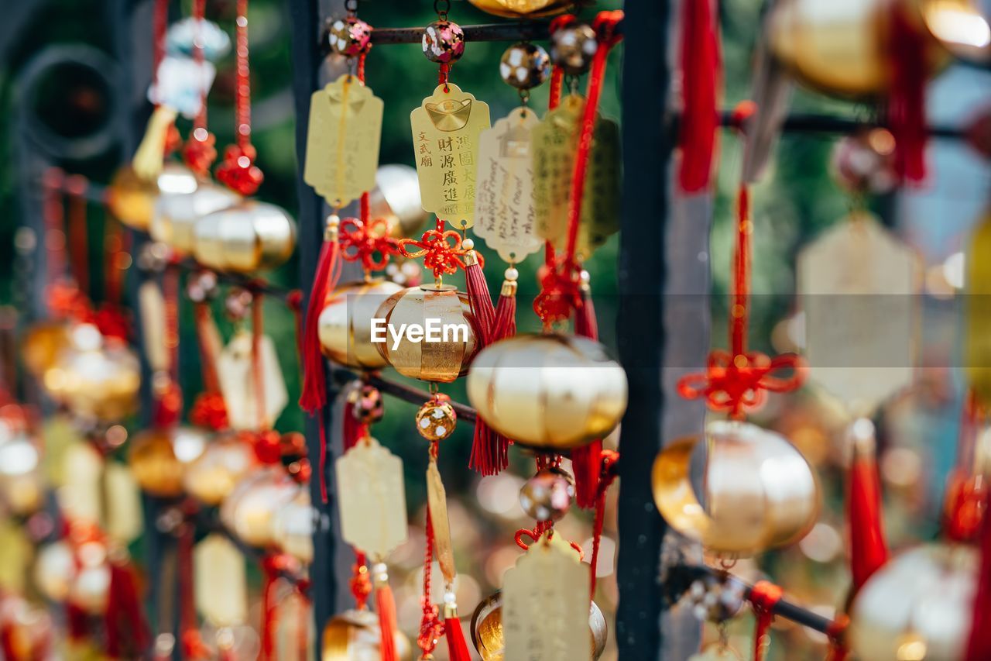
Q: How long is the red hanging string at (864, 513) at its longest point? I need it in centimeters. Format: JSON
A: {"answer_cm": 4.7}
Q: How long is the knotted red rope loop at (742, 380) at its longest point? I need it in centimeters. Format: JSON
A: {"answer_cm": 4.4}
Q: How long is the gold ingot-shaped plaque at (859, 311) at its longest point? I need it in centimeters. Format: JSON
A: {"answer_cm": 6.0}
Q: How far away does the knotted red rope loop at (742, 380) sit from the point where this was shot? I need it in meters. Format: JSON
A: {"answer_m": 0.447}
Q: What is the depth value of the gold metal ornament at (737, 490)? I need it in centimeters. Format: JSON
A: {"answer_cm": 42.4}
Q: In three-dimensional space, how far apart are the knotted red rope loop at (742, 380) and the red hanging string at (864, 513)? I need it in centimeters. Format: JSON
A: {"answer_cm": 6.0}
